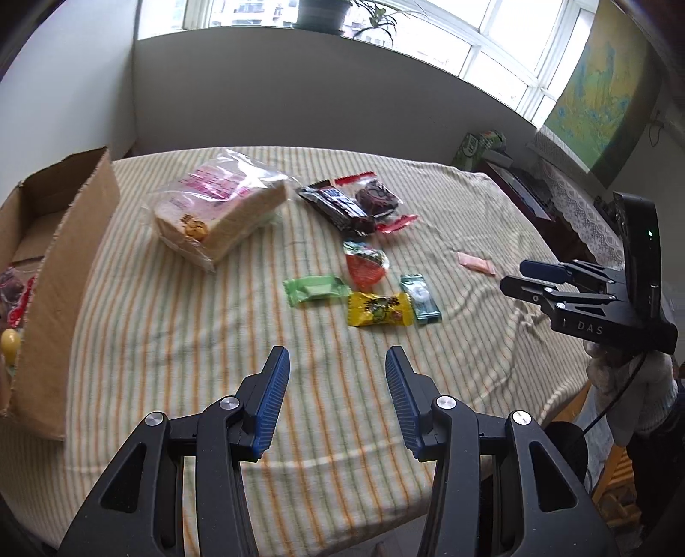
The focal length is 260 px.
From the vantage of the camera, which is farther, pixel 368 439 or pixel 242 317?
pixel 242 317

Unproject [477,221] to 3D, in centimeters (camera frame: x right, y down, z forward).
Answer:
(19.9, -8.9, 33.0)

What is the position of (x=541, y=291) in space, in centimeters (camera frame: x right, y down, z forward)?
(16.3, 0.5, 16.4)

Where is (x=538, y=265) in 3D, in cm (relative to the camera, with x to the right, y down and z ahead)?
(20.3, -1.9, 20.9)

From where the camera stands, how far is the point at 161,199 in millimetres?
164

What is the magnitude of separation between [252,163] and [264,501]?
255 mm

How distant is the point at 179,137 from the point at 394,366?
80.3 centimetres

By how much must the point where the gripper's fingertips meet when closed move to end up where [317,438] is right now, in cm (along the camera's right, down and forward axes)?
(-1.1, 5.3, 0.1)

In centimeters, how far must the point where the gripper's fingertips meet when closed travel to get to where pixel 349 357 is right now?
4.1

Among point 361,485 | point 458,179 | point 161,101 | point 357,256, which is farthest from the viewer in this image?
point 161,101

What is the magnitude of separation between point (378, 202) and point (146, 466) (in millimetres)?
257

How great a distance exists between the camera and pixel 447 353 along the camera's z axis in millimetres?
187

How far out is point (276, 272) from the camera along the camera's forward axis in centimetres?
19.9

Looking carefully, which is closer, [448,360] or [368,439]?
[368,439]

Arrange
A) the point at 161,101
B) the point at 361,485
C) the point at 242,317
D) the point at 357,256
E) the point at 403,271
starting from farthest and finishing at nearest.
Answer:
the point at 161,101, the point at 403,271, the point at 357,256, the point at 242,317, the point at 361,485

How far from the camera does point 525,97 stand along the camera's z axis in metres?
1.259

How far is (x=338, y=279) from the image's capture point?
0.205 meters

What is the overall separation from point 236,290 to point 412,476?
0.171 m

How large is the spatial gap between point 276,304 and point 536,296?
20.0 centimetres

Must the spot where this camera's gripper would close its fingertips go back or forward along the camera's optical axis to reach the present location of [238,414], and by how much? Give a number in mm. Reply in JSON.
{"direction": "back", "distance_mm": 59}

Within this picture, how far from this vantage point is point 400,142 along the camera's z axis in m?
0.773

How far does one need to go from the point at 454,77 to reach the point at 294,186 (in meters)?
0.765

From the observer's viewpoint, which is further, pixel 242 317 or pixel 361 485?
pixel 242 317

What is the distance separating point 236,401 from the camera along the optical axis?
0.247 feet

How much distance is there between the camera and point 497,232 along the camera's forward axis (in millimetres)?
334

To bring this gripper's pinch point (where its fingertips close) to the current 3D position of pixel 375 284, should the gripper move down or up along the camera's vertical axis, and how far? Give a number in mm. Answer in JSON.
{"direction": "up", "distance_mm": 35}

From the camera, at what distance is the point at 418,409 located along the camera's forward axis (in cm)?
7.0
